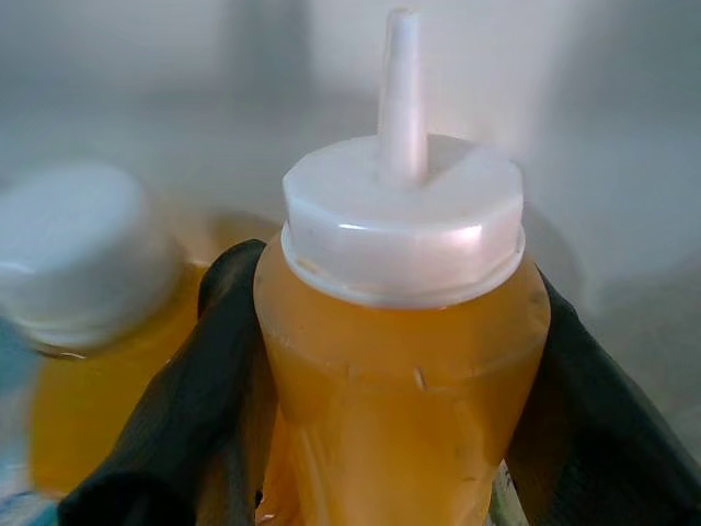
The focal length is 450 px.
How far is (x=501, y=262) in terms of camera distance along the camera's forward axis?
6.2 cm

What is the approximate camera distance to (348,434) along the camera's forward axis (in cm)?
6.3

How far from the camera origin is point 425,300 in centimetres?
5.8

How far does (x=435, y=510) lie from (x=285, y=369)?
0.149 feet

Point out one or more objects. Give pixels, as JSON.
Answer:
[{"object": "white nozzle cap", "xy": [400, 214]}, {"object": "orange squeeze bottle", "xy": [400, 363]}]

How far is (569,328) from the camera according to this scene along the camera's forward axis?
6.2 centimetres

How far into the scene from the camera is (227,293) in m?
0.070

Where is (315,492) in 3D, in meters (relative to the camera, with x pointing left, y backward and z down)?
(0.006, -0.077, 0.041)

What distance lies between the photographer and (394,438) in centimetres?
6.2

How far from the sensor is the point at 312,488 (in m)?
0.077

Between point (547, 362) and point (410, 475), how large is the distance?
0.026 m

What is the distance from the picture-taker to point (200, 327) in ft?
0.210

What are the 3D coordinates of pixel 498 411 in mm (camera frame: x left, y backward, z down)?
(-21, -63, 22)

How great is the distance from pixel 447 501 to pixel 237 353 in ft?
0.141

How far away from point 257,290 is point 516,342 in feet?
0.123
